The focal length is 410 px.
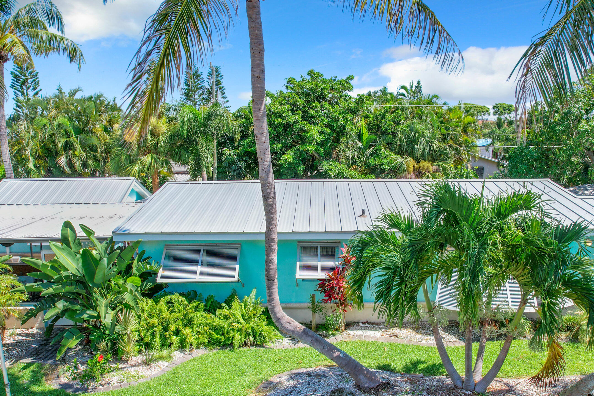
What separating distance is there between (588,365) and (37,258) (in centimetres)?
1509

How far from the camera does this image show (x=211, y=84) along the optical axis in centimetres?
4046

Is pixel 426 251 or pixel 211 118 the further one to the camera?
pixel 211 118

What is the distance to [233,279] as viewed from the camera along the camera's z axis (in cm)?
1033

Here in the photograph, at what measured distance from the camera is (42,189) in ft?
50.4

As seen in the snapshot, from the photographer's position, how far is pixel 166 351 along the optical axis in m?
8.85

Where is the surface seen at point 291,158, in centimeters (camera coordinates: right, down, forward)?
(-21, -197, 2108)

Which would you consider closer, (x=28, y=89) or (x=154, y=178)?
(x=154, y=178)

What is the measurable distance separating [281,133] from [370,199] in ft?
34.6

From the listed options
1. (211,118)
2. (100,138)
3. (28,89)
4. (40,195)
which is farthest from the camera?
(28,89)

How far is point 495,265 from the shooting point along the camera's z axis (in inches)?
207

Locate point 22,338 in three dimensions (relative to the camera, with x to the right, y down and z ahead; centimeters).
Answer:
(-653, 340, 1026)

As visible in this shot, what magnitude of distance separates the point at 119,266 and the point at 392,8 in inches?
287

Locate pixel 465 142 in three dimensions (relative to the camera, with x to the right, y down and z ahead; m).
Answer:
(12.91, -4.24, 31.00)

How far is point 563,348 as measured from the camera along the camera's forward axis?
6794mm

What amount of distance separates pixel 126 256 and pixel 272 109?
44.9 ft

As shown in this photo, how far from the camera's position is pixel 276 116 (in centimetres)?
2147

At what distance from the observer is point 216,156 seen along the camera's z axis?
940 inches

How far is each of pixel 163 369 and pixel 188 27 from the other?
20.8 feet

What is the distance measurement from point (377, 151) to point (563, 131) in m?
8.92

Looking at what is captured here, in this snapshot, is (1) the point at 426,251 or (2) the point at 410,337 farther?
(2) the point at 410,337

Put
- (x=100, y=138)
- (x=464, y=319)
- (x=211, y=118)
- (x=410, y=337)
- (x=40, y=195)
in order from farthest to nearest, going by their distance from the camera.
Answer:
(x=100, y=138)
(x=211, y=118)
(x=40, y=195)
(x=410, y=337)
(x=464, y=319)

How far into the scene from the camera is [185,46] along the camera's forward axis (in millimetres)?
5880
